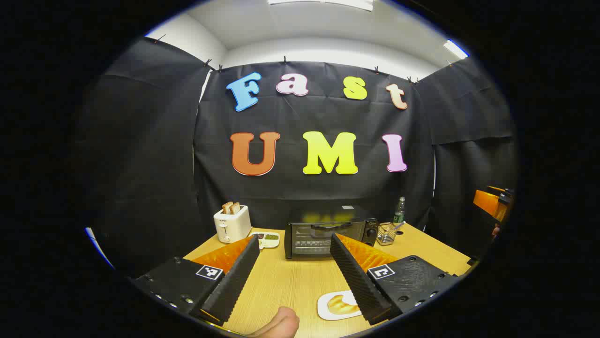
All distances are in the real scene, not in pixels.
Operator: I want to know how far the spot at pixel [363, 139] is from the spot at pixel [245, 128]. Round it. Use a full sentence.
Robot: The spot at pixel [363, 139] and the spot at pixel [245, 128] sit about 0.74 m from each other.
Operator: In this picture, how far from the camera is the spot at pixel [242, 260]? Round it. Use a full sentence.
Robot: The spot at pixel [242, 260] appears at a camera distance of 0.09 m.
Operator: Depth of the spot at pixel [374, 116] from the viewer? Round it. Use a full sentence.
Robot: Along the camera's viewing axis, the spot at pixel [374, 116] is 0.87 m out.
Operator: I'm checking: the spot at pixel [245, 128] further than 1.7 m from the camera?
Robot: nope
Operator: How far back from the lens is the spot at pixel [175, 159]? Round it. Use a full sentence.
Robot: The image puts the spot at pixel [175, 159] at a depth of 0.60 m.
